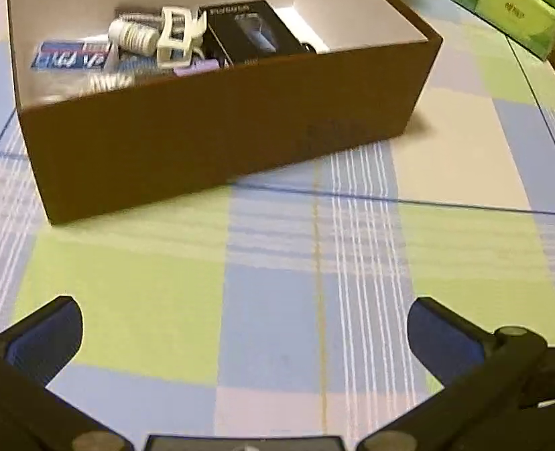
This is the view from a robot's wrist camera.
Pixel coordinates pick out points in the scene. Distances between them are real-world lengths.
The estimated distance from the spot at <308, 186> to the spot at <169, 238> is 127 millimeters.
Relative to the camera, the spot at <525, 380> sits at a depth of 81 millimeters.
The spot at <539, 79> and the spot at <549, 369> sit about 639 millimeters from each other.
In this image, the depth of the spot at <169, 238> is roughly 372 millimeters.
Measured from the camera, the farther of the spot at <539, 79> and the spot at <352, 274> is the spot at <539, 79>.
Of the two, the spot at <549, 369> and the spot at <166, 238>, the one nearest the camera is the spot at <549, 369>.
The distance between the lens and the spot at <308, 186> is 424 millimeters.
